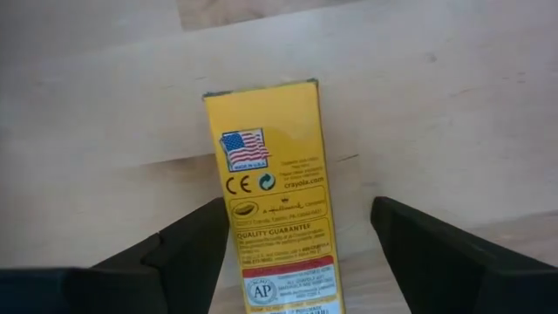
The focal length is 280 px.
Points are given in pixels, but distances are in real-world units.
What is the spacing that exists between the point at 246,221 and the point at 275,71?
1.99 inches

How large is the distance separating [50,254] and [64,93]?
59mm

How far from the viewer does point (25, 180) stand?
98 mm

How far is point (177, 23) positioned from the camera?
8.9 centimetres

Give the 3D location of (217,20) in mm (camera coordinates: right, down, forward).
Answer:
(-20, -44, 88)

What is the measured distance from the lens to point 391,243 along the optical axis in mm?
93

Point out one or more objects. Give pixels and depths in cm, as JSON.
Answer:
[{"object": "yellow crayon box", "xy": [277, 205], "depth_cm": 9.4}]

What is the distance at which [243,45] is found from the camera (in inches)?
3.53

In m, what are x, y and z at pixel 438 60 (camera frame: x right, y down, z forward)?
(0.050, -0.032, 0.089)

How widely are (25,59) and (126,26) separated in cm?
3.6

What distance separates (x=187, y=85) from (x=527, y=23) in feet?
0.357

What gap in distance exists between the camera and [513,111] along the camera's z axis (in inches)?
3.61

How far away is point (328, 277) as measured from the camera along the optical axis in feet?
0.328

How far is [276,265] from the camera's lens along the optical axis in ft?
0.323

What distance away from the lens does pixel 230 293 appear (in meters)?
0.106
